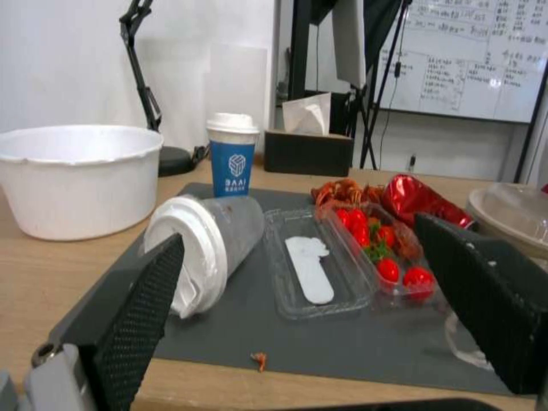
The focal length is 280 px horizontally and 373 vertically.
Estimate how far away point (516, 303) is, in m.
0.070
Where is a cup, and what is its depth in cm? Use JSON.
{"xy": [233, 133], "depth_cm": 42.2}
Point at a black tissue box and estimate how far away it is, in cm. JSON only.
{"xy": [314, 154], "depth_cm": 71.5}
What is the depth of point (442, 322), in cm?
29.6
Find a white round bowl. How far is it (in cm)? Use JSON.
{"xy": [77, 181], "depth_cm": 34.9}
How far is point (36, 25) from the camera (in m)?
0.754
